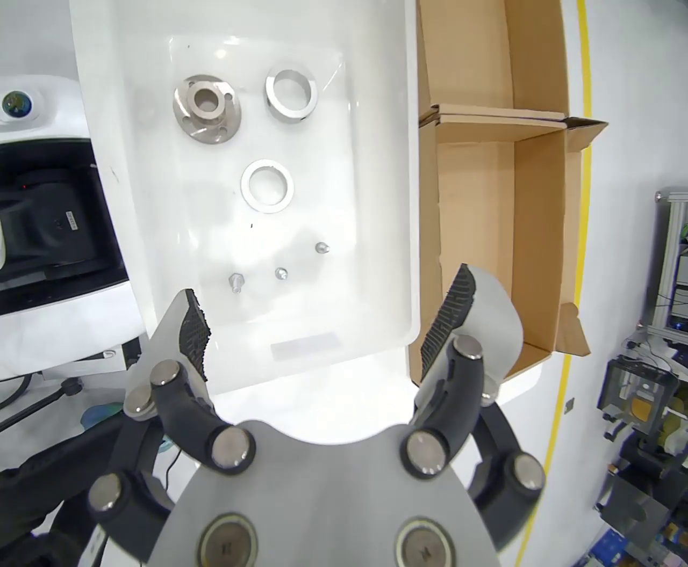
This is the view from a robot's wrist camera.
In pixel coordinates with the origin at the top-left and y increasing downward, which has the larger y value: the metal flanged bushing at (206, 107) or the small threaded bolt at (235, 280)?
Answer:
The small threaded bolt.
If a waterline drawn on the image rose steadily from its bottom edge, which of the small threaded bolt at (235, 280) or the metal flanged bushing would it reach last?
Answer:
The metal flanged bushing.
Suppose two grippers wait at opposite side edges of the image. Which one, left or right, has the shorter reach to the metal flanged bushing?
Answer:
Left.
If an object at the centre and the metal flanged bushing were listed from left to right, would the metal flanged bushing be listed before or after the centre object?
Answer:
Before.
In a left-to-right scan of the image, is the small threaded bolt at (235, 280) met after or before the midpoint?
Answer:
Before.
